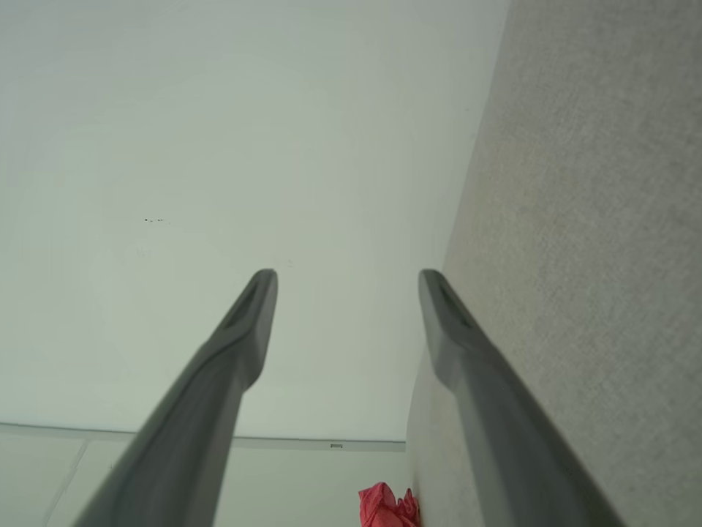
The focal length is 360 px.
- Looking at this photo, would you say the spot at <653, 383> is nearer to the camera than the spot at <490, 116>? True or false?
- True.
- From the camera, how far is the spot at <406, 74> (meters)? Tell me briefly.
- About 0.509 m.
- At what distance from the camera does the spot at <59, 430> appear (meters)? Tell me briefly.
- 1.063 m, roughly.
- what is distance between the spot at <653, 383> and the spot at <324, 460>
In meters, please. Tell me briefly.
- Estimated: 1.127 m.
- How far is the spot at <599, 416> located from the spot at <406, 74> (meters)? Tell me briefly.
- About 0.482 m apart.
